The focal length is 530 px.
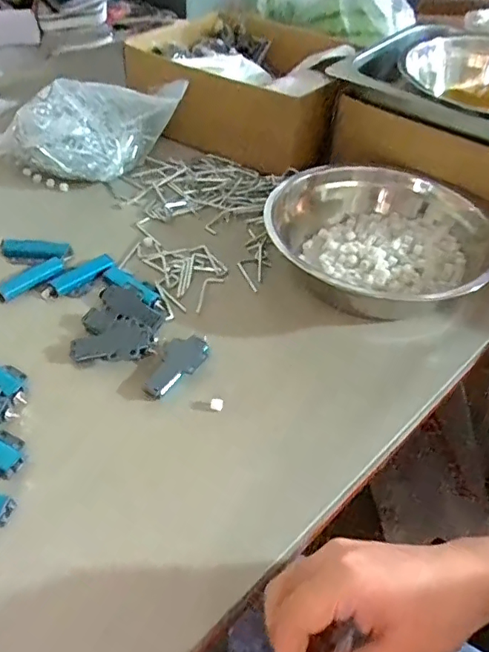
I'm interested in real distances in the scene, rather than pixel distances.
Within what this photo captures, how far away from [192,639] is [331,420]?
0.751ft

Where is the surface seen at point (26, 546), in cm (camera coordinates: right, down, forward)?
(-16.1, 16.3, 38.9)

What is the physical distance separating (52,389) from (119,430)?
77 millimetres

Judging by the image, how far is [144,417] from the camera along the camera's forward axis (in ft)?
1.541

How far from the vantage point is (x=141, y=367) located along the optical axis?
504 millimetres

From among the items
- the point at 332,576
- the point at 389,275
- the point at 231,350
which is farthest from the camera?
the point at 389,275

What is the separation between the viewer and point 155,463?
453 mm

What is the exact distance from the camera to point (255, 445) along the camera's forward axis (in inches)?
18.98

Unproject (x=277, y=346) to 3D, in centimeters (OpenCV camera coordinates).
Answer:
(3.3, 2.0, 52.8)

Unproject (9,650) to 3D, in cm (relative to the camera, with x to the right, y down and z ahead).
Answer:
(-15.3, 21.1, 34.3)

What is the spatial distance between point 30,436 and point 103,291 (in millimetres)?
183

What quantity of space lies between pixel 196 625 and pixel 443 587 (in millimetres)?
182

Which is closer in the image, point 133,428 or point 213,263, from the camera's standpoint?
point 133,428

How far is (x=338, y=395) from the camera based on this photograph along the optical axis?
1.737 feet

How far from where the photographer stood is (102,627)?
1.200ft

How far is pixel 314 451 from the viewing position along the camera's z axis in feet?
1.643

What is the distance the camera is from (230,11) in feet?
3.143

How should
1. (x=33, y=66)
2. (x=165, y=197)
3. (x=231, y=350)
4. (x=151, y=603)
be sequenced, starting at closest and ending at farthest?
(x=151, y=603) < (x=231, y=350) < (x=165, y=197) < (x=33, y=66)

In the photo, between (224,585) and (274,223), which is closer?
(224,585)

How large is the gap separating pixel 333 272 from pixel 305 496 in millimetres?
247

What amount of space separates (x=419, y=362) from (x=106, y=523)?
13.49 inches

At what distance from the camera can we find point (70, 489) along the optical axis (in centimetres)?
42.8

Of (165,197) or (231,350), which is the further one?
(165,197)
